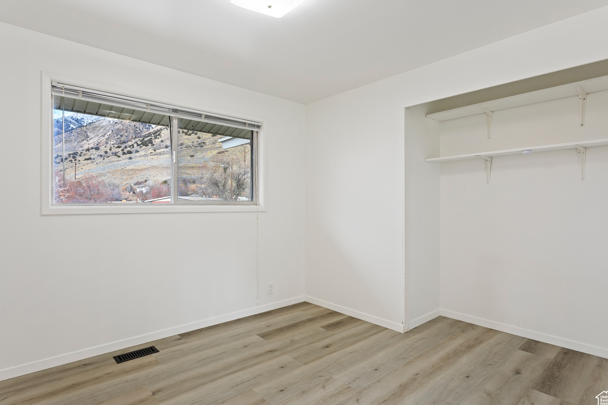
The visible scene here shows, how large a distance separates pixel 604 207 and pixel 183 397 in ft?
11.1

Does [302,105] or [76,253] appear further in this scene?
[302,105]

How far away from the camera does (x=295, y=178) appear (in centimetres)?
416

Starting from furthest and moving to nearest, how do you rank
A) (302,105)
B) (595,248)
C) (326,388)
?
1. (302,105)
2. (595,248)
3. (326,388)

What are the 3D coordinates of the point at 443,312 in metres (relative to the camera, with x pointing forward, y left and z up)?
(3.63, -1.52, -1.20)

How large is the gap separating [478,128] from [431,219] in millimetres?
1038

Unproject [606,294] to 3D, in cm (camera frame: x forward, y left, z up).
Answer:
(260, -237, -72)

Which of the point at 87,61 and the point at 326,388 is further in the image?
the point at 87,61

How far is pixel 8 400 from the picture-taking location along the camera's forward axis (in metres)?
2.08

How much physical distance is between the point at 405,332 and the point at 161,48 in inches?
130

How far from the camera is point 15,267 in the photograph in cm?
239

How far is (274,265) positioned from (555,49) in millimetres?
3198

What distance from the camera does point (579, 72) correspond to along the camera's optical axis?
2.67m

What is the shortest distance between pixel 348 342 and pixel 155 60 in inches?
119

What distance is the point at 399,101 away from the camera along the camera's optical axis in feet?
10.7

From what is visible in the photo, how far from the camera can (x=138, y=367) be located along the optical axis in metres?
2.51

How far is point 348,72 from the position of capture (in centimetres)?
322

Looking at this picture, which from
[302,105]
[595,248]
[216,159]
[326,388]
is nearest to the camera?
[326,388]

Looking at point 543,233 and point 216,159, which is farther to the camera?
point 216,159

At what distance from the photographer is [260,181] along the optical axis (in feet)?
12.6

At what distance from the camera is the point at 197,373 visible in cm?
243

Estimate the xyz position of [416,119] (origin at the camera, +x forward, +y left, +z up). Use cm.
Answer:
(337, -113, 83)

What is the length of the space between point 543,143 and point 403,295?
6.05ft
